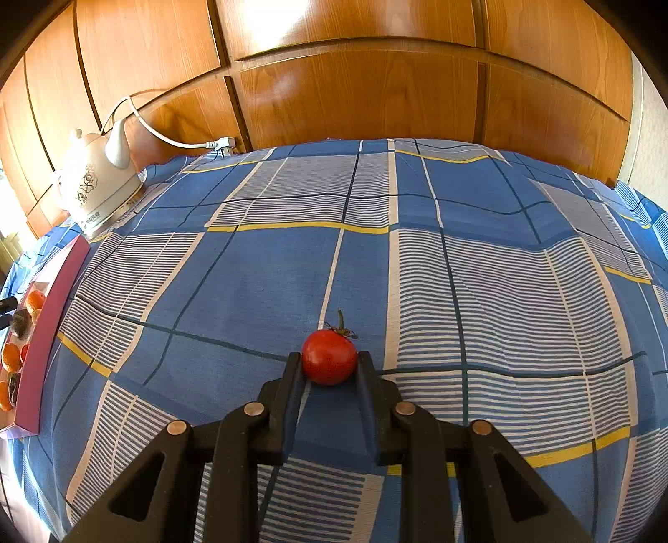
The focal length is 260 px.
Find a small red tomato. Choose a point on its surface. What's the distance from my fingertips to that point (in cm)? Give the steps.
Where the fingertips would meet: at (330, 362), depth ≈ 12.9 cm
Small red tomato: at (328, 351), depth ≈ 11.0 cm
Ahead = object depth - fingertip depth = 11.0 - 12.9 = -1.9 cm
Right of the fingertips ≈ -0.1 cm
Down from the fingertips ≈ -1.0 cm
Distance = √(ahead² + right² + down²) = √((-1.9)² + (-0.1)² + (-1.0)²) = 2.1 cm
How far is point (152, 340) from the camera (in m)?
0.14
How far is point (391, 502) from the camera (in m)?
0.07
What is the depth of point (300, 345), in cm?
13.5
